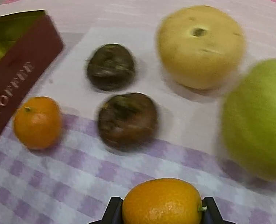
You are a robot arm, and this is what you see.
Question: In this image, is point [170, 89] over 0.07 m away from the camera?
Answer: Yep.

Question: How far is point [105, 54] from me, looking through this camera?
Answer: 0.180 m.

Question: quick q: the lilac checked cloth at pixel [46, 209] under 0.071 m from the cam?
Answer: Nope.

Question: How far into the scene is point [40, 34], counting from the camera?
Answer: 0.206 m.

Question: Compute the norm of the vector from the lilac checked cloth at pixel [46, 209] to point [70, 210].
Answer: 0.020 m.

